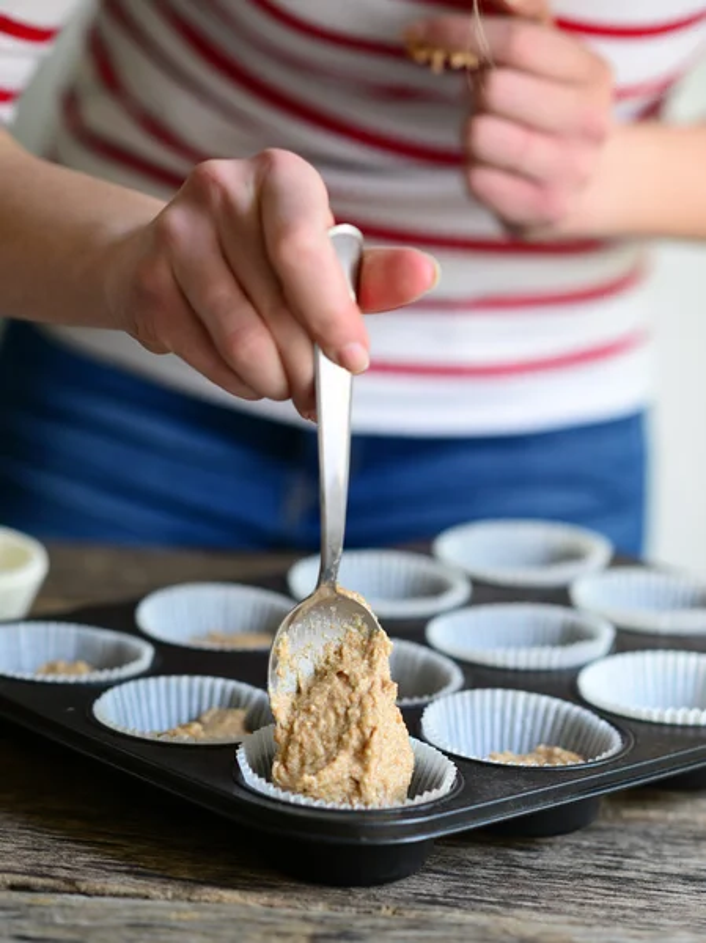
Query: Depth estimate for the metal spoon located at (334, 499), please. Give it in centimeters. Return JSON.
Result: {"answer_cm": 75.0}
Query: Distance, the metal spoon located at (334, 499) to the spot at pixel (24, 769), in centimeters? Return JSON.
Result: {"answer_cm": 16.0}
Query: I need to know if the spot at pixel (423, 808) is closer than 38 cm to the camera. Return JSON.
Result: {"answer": false}
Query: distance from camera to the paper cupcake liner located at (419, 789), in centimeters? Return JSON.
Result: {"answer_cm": 77.6}
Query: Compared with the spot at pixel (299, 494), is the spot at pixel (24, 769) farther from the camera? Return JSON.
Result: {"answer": false}
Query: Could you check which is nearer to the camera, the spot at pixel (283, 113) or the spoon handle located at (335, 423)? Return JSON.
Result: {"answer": "spoon handle located at (335, 423)"}
